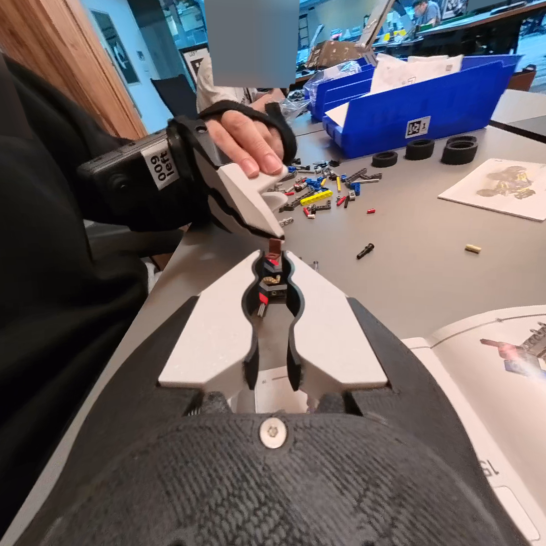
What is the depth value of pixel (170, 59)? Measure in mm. ~4236 mm.
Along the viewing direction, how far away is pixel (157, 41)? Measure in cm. ~406.9 cm.
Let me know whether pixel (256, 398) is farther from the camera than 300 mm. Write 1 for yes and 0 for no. 0
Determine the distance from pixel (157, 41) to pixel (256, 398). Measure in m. ~6.088 m.
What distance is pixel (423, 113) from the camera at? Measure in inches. ~16.6 in.
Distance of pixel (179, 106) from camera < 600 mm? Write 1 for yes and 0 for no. 0
